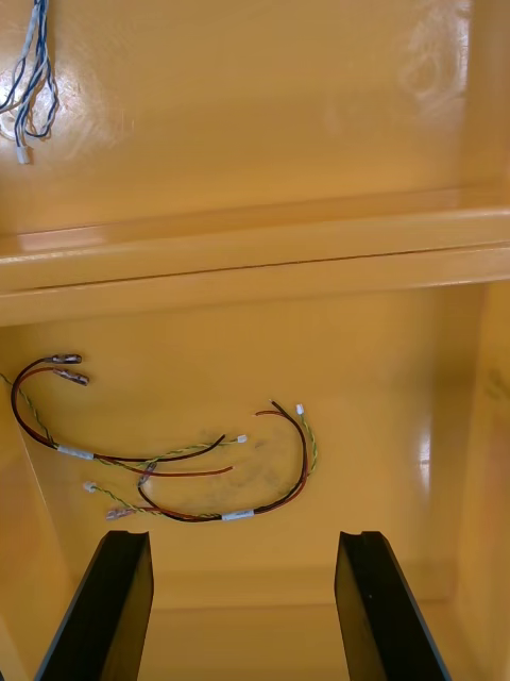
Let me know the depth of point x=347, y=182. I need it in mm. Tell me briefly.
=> About 220 mm from the camera.
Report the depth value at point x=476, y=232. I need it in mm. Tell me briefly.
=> Somewhere near 165 mm.
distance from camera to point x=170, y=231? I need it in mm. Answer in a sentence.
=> I'd say 189 mm.
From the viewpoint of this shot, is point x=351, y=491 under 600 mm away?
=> yes
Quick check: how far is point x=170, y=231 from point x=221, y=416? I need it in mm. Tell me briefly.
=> Just about 129 mm.
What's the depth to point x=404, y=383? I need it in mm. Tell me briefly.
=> Roughly 261 mm.
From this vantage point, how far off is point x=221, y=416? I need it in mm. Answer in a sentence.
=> I'd estimate 271 mm.
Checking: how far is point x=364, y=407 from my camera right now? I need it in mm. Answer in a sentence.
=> I'd say 267 mm.
